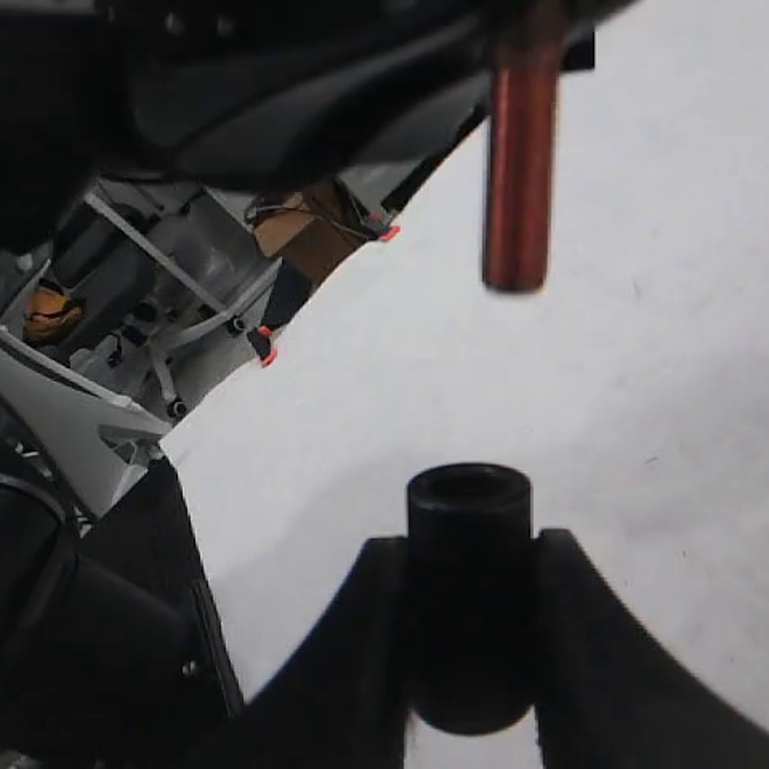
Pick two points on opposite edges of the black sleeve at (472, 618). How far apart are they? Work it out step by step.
Actual span: about 3.6 cm
Opposite edges: (465, 463), (478, 733)
Span in pixels = sqrt((478 - 465)^2 + (733 - 463)^2) = 270 px
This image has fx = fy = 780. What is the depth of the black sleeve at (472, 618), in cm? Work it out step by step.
Depth = focal length * actual span / span in pixels = 780 * 3.6 / 270 = 10.4 cm
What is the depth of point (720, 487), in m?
0.318
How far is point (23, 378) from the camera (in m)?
1.124
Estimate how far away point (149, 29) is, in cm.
13.7
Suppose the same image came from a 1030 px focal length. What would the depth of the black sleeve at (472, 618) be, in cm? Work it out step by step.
Depth = focal length * actual span / span in pixels = 1030 * 3.6 / 270 = 13.7 cm
